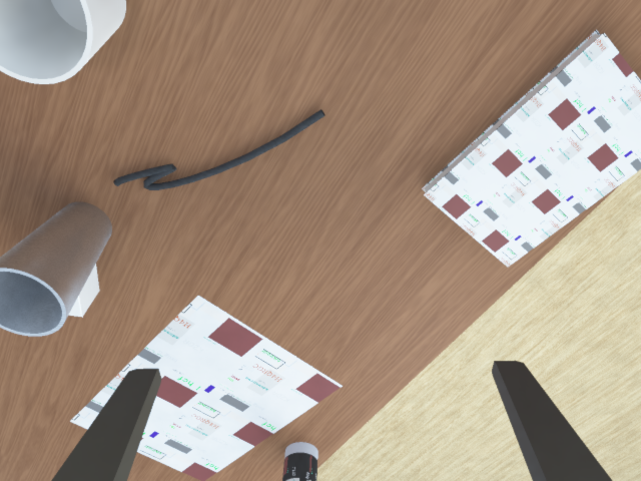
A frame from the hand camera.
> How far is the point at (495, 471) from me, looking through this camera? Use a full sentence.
The camera's distance to the point at (495, 471) comes out to 2.021 m.
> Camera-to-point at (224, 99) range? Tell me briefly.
The depth of the point at (224, 99) is 0.378 m.
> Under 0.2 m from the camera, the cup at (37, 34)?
nope
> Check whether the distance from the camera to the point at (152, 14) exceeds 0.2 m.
yep
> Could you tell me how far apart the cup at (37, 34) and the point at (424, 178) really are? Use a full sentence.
The estimated distance from the point at (424, 178) to the cup at (37, 34) is 0.309 m.
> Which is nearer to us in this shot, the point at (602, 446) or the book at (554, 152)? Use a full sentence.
When the point at (602, 446) and the book at (554, 152) are compared by distance to the camera, the closer is the book at (554, 152).
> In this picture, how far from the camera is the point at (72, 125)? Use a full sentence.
From the lens, the point at (72, 125) is about 0.395 m away.
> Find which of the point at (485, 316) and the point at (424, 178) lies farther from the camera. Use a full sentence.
In terms of distance to the camera, between the point at (485, 316) and the point at (424, 178) the larger belongs to the point at (485, 316).
